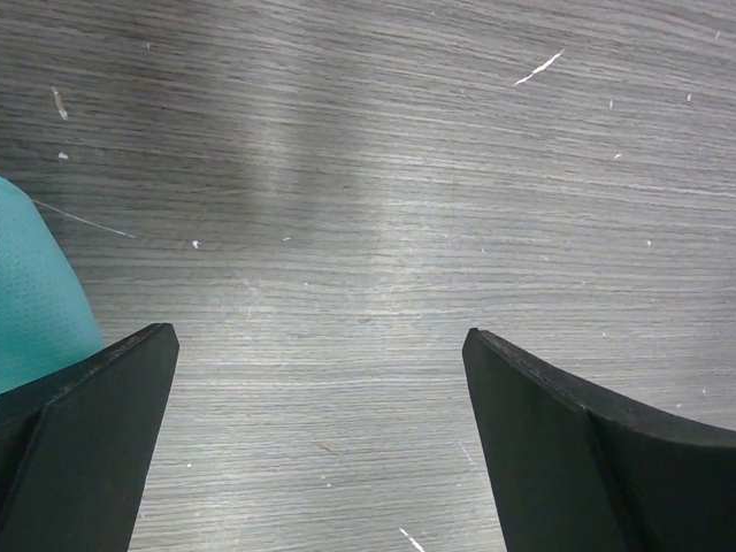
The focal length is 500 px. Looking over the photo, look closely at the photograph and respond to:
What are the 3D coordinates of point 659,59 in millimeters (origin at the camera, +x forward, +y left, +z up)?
(232, -129, 97)

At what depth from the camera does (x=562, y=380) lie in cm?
10.4

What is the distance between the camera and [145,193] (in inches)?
7.08

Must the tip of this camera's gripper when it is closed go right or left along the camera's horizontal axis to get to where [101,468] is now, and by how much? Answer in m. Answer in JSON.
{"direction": "left", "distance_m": 0.040}

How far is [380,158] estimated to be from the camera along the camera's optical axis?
206mm

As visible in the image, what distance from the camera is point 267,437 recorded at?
0.769 ft

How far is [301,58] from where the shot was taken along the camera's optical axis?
182 millimetres

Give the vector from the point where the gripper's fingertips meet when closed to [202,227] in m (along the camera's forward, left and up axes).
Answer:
(0.043, 0.050, 0.038)

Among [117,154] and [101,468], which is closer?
[101,468]

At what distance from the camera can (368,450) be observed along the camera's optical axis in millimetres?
257

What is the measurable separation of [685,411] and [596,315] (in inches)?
4.48

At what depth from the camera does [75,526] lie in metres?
0.087

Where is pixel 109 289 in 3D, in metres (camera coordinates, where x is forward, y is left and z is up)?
(0.187, 0.102, -0.005)

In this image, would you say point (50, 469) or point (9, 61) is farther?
point (9, 61)

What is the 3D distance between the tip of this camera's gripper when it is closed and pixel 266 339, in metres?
0.075

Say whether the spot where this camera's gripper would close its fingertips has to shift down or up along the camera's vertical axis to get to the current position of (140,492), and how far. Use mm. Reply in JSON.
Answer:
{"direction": "down", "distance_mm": 36}

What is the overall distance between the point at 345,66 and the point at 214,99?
5.1 centimetres

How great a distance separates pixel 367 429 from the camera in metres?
0.252

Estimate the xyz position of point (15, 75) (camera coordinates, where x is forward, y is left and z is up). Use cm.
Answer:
(15.4, 11.7, 6.7)

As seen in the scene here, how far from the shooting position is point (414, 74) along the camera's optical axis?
19.8 cm

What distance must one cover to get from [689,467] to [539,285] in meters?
0.201

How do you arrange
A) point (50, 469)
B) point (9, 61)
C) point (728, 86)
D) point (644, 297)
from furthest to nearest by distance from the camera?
point (644, 297)
point (728, 86)
point (9, 61)
point (50, 469)

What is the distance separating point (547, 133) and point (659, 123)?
60 millimetres

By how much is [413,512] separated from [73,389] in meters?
0.239

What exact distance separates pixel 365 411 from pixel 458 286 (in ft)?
0.251

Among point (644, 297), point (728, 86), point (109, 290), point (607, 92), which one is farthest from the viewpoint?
point (644, 297)

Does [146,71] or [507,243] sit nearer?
[146,71]
